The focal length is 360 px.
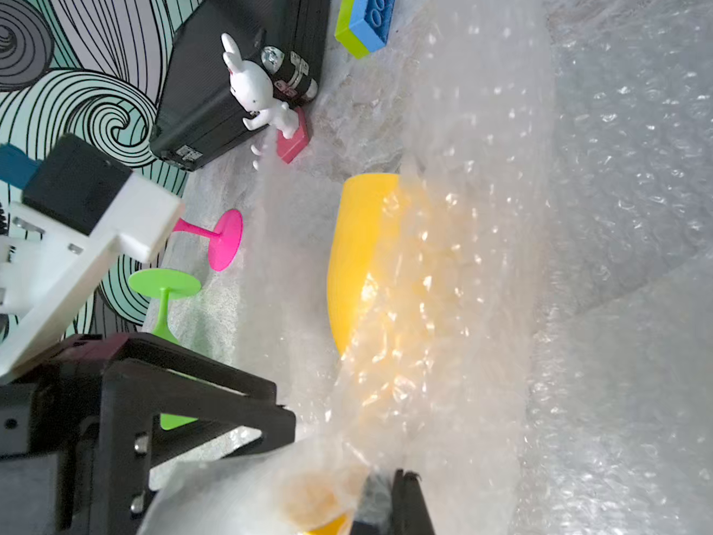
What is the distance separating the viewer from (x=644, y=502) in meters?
0.140

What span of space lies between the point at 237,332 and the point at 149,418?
0.242 m

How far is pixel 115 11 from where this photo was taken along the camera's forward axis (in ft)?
1.962

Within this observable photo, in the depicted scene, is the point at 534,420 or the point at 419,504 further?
the point at 534,420

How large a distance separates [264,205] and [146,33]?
42.1 cm

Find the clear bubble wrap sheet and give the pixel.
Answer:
(645, 246)

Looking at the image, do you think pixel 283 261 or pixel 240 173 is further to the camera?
pixel 240 173

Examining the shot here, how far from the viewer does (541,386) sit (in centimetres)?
17.8

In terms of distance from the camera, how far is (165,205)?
0.535 feet

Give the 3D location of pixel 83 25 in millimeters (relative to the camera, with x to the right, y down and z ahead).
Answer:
(-388, -321, 575)

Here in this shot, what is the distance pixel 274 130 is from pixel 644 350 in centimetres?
38.9

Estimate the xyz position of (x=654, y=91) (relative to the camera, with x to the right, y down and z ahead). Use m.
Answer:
(0.154, -0.084, 0.181)

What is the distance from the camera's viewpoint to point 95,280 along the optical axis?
15.7 cm

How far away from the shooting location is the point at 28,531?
12.0cm

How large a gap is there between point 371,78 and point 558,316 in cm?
26.6

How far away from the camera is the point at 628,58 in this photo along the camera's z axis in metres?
0.195

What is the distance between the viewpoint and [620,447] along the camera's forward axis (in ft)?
0.494

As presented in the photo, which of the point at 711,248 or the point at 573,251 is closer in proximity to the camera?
the point at 711,248
